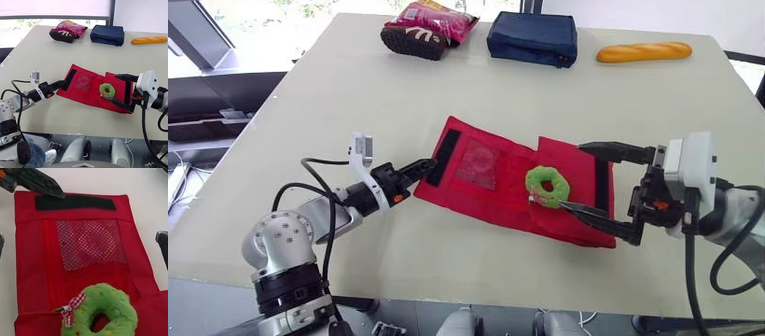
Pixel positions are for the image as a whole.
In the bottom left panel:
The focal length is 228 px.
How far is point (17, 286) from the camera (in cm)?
27.1
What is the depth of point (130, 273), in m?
0.302
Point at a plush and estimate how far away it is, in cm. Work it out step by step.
Position in the image: (102, 328)
Edges: (61, 333), (137, 319)
Size in pixels = sqrt((137 - 61)**2 + (333 - 319)**2) = 77 px
Actual size ~ 7.1 cm
Distance from the camera = focal length * actual size / size in pixels = 228 * 7.1 / 77 = 21.0 cm
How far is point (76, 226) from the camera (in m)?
0.337
